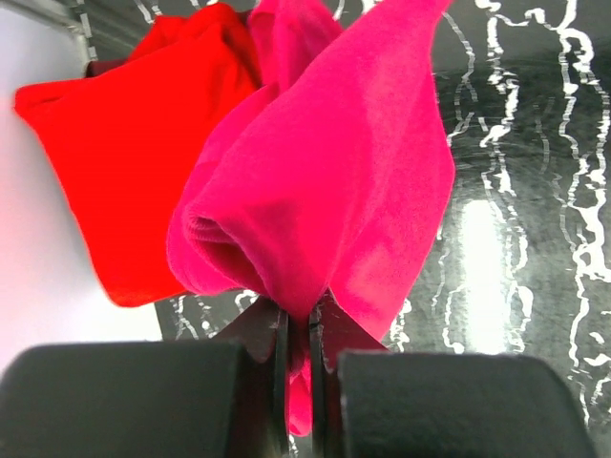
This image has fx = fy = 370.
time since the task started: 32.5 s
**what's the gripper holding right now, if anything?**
it's pinching a bright pinkish-red piece of fabric.

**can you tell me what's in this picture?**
a dark gripper is pinching a pinkish-red cloth over a shiny black surface with white veins, with a folded red cloth and something white off to the left.

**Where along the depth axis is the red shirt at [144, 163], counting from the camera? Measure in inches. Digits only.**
10.7

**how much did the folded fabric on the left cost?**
i can't tell the price from a photo.

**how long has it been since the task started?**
it's been 32.5 s.

